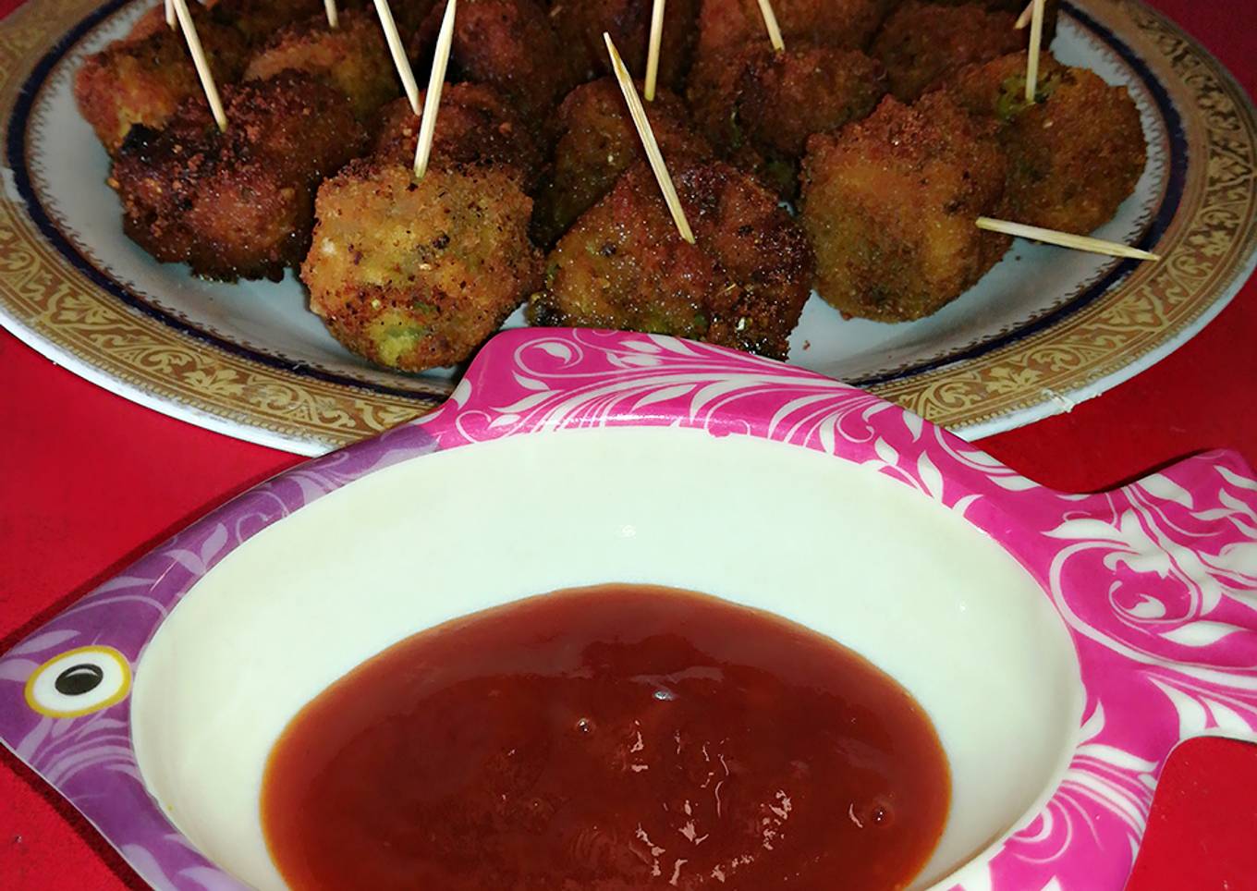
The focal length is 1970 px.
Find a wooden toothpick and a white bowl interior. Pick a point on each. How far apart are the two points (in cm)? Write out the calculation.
Wooden toothpick: pixel (650, 142), depth ≈ 33.7 cm
White bowl interior: pixel (607, 533), depth ≈ 27.7 cm
Gap in the image plane ≈ 6.4 cm
Depth gap = 33.7 − 27.7 = 6.0 cm
Total distance = √(gap in the image plane² + depth gap²) = √(6.4² + 6.0²) = 8.8 cm
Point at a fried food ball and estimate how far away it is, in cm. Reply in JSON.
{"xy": [677, 272], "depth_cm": 34.9}
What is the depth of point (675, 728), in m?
0.250
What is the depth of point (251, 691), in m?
0.253
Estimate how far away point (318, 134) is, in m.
0.381
